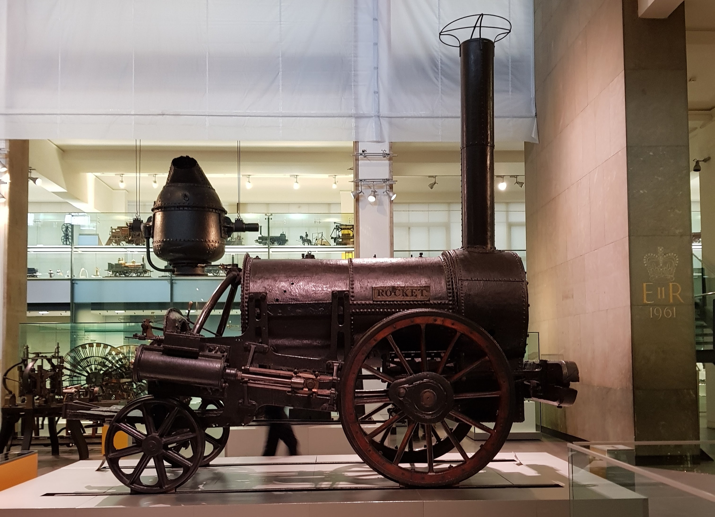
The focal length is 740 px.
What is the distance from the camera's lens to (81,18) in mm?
11398

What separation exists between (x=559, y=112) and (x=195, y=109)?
5.39 metres

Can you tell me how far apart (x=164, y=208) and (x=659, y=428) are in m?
5.52

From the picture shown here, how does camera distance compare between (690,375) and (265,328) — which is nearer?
(265,328)

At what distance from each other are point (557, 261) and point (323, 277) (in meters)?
5.69

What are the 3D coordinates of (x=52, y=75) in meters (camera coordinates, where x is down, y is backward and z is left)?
(-2.80, -11.33, 4.64)

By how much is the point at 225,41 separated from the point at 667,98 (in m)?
6.61

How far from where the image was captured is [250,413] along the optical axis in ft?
18.4

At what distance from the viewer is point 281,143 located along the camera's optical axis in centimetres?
1370

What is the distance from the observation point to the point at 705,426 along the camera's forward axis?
453 inches

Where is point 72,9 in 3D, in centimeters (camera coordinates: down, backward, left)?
(-383, -1141, 438)

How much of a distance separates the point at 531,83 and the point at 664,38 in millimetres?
3534

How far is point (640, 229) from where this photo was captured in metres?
7.92

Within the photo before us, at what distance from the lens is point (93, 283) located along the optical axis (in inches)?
485

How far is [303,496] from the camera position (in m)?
5.35

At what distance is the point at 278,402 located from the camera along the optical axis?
18.4 ft

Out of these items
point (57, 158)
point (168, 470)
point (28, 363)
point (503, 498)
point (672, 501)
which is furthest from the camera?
point (57, 158)

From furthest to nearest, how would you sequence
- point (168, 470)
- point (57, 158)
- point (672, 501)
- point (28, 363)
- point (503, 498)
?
point (57, 158) → point (28, 363) → point (168, 470) → point (503, 498) → point (672, 501)

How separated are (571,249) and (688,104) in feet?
12.2

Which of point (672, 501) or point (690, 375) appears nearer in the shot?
point (672, 501)

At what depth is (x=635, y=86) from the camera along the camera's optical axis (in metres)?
8.12

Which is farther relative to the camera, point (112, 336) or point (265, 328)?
point (112, 336)

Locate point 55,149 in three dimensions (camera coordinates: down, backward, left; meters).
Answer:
(-2.11, -14.37, 5.84)
